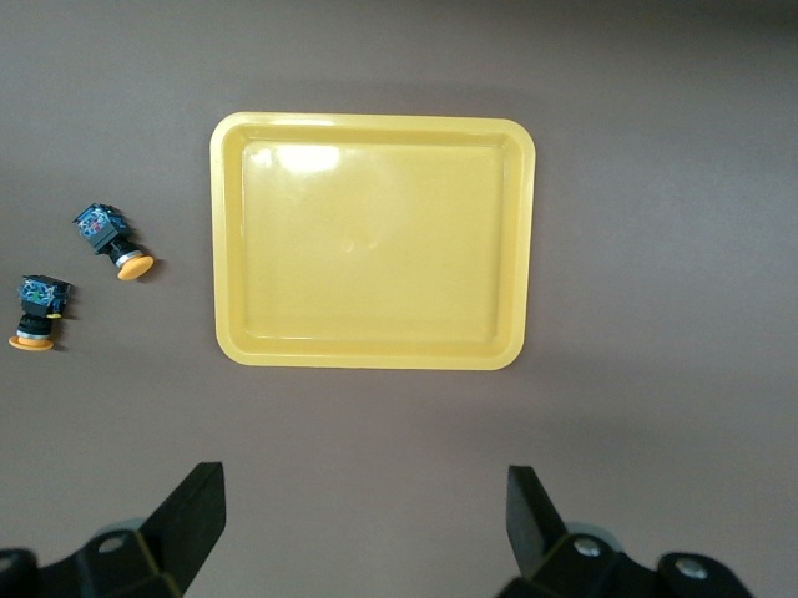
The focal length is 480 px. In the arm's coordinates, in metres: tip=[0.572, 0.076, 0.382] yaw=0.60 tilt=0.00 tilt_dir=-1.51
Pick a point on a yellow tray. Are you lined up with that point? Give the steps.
Yellow tray: pixel (374, 237)
Going straight down, the gripper lands at: (389, 313)
Gap right in the picture ≈ -0.015 m
Gap up in the picture ≈ 0.086 m
Picture right, in the arm's axes = (cos(yaw), sin(yaw)) = (cos(0.60), sin(0.60)) = (0.825, 0.565)
Picture up, in the arm's axes = (-sin(yaw), cos(yaw)) = (-0.565, 0.825)
Move = gap right × picture right + gap up × picture up = -0.015 × (0.825, 0.565) + 0.086 × (-0.565, 0.825) = (-0.061, 0.062) m
Target = tip + move = (0.572, 0.076) + (-0.061, 0.062) = (0.511, 0.138) m
Distance to move = √((-0.061)² + 0.062²) = 0.087 m
Lined up (within 0.02 m)? 0.087 ≥ 0.02, so no
